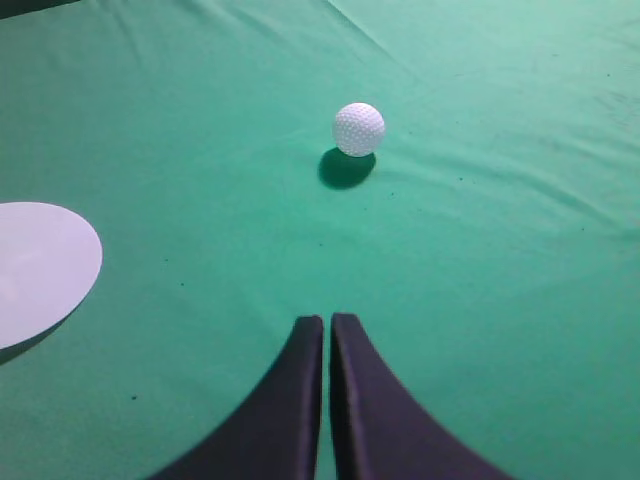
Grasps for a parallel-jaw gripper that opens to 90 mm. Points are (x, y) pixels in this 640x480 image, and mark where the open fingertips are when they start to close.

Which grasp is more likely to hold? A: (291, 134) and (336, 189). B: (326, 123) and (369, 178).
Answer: B

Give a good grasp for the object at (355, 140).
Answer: [[310, 141], [404, 141]]

